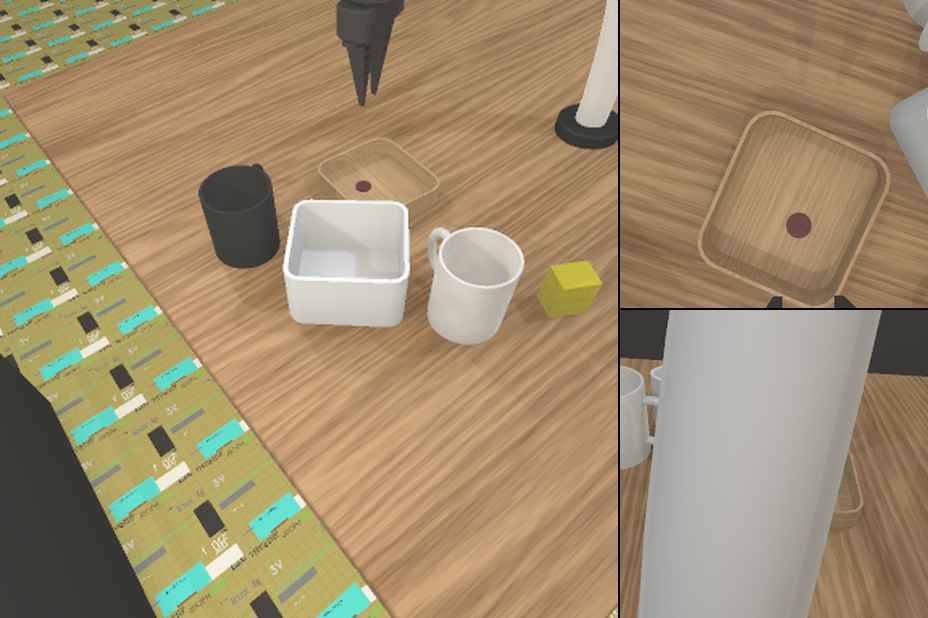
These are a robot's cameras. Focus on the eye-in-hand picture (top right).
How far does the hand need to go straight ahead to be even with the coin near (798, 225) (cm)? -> 13.3
